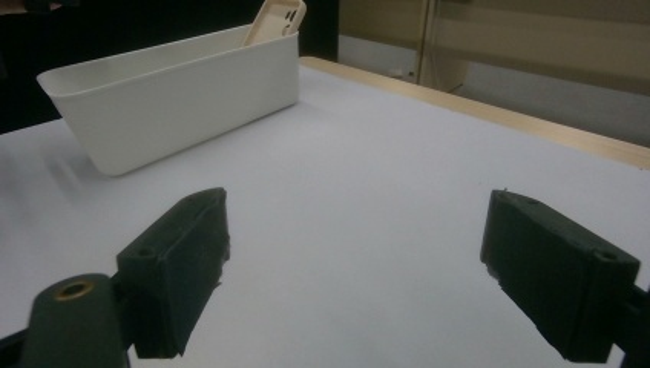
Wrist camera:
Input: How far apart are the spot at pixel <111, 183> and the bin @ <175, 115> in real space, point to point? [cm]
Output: 9.3cm
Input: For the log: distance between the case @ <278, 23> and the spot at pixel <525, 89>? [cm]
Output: 195.5cm
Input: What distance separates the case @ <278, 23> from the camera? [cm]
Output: 45.1cm
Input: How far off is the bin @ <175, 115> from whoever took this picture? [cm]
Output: 34.5cm
